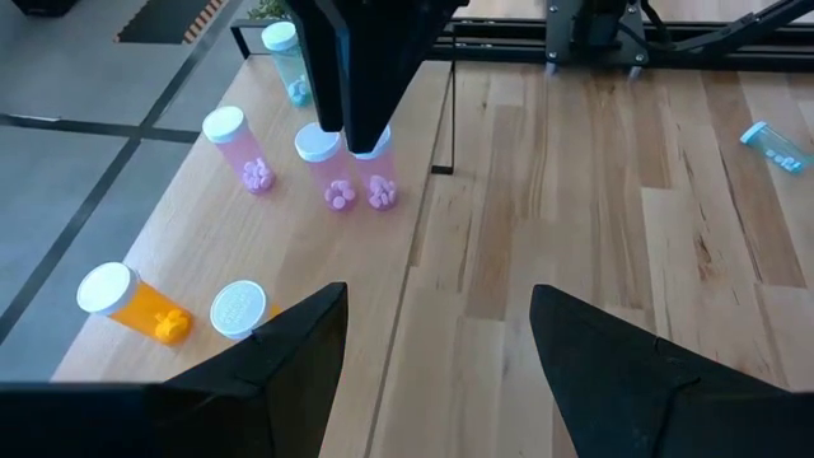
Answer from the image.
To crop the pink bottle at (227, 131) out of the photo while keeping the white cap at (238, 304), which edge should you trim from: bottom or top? top
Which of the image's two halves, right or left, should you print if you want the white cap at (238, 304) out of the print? right
